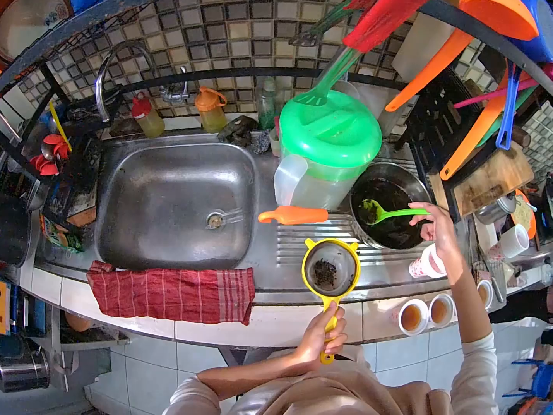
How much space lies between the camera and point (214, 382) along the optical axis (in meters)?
0.32

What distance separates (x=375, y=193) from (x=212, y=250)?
447 mm

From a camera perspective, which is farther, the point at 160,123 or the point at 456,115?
the point at 160,123

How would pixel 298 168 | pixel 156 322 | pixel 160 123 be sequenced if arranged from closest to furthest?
pixel 298 168, pixel 156 322, pixel 160 123

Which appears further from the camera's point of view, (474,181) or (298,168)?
(474,181)

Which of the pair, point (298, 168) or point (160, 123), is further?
point (160, 123)

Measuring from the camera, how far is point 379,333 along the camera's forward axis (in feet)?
1.41

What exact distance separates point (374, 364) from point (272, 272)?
1.19m

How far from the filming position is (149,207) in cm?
68.4

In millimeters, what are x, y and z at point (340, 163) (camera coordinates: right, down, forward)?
(94, -65, 338)

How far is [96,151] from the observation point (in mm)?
592

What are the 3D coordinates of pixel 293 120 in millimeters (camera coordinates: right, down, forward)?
(24, -123, 319)

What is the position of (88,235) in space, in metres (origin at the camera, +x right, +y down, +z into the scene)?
(-0.537, 0.074, 0.518)

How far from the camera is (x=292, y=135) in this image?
0.31m

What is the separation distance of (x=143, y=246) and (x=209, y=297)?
1.039 feet

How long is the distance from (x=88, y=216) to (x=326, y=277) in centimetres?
64.8

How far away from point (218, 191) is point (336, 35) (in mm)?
536

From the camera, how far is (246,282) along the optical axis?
47.0cm

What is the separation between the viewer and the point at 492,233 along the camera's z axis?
0.52 meters

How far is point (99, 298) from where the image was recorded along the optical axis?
1.428ft

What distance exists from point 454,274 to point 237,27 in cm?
64.1

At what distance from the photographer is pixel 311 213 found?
1.248ft

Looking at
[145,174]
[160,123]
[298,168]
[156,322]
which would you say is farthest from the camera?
[145,174]
